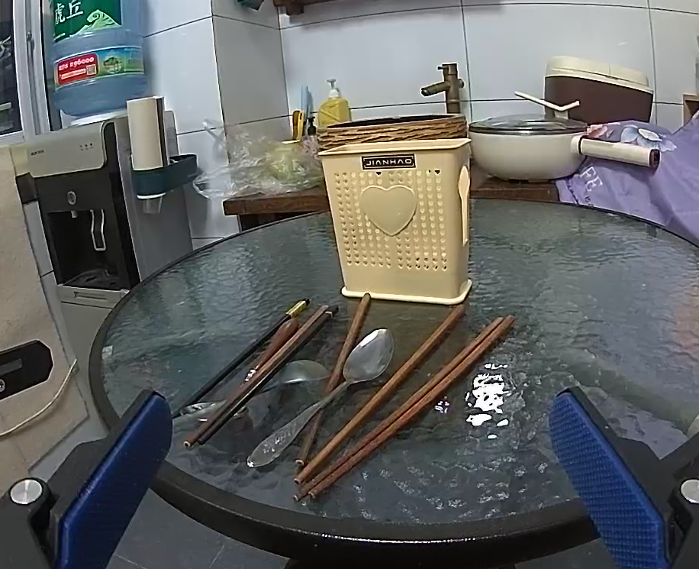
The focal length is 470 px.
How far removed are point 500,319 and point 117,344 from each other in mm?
383

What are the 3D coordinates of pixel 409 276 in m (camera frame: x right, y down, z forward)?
(0.060, -0.008, 0.467)

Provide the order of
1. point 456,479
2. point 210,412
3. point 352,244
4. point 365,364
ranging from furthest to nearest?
1. point 352,244
2. point 365,364
3. point 210,412
4. point 456,479

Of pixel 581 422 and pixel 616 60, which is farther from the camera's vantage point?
pixel 616 60

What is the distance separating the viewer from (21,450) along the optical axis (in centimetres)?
100.1

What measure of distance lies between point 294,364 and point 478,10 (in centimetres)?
126.9

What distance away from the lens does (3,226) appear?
96.8 centimetres

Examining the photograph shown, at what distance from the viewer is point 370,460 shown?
0.893 feet

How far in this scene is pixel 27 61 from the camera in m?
0.99

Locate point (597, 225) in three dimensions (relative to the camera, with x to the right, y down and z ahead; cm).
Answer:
(38.0, -8.6, 64.4)

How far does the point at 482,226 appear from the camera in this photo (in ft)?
2.29

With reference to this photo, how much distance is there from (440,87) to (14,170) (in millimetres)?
1193

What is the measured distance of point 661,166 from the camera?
0.75 metres

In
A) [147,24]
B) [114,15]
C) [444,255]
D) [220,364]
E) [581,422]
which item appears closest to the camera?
[581,422]

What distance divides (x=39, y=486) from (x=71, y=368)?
1.39 metres

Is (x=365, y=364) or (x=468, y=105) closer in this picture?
(x=365, y=364)

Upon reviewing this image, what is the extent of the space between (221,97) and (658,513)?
4.019 ft

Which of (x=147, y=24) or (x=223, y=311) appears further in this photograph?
(x=147, y=24)

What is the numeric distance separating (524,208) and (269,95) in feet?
2.97

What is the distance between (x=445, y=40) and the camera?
124.8cm

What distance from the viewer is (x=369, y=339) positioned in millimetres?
367

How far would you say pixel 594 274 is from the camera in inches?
18.96

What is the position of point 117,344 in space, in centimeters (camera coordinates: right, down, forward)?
(-24.5, 6.6, 45.3)
